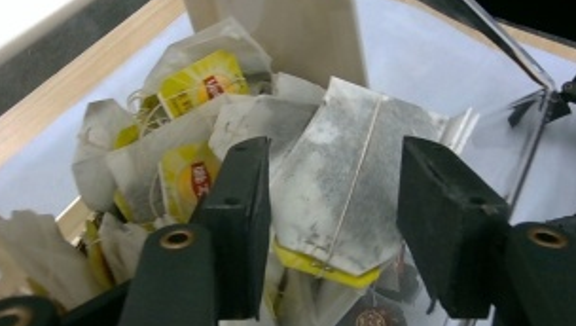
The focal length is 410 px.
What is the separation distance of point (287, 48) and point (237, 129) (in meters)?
0.053

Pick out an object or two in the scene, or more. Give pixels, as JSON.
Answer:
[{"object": "grey tea bag", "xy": [342, 163]}]

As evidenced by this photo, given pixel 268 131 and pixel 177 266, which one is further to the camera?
pixel 268 131

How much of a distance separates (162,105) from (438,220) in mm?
104

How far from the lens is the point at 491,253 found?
0.072 meters

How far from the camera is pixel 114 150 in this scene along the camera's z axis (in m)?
0.139

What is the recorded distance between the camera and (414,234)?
0.092 metres

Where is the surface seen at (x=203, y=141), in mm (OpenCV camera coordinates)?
(-29, -8, 142)

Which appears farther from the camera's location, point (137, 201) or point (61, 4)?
point (137, 201)

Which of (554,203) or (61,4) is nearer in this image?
(61,4)

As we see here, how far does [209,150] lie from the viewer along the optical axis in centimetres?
14.0

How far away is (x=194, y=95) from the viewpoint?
0.149m

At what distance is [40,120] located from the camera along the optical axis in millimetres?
394

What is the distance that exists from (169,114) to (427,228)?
0.322 feet

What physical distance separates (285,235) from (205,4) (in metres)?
0.104

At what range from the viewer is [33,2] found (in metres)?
0.072

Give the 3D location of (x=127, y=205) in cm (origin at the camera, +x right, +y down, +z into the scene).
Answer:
(-5.2, 1.4, 13.8)

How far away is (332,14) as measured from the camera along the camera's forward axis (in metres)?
0.149
